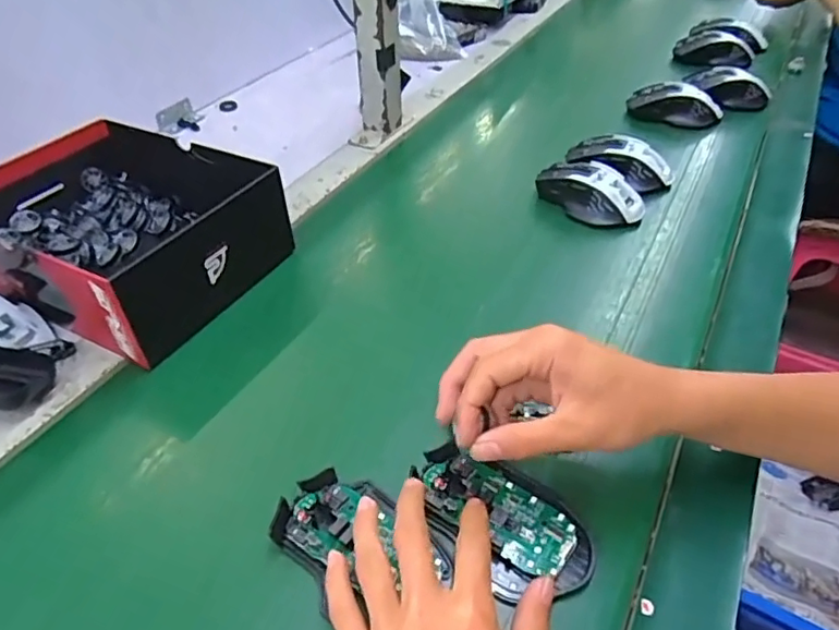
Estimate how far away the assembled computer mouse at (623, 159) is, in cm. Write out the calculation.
Edges: (576, 143), (671, 185)
Real size ≈ 11.4 cm
Apparent size = √((671 − 576)² + (185 − 143)²) = 104 px
Focal length ≈ 610 px
Depth = focal length × real size ÷ apparent size = 610 × 11.4 ÷ 104 = 66.9 cm
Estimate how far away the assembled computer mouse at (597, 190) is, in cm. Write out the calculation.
Edges: (542, 170), (641, 220)
Real size ≈ 11.5 cm
Apparent size = √((641 − 542)² + (220 − 170)²) = 111 px
Depth = focal length × real size ÷ apparent size = 610 × 11.5 ÷ 111 = 63.2 cm
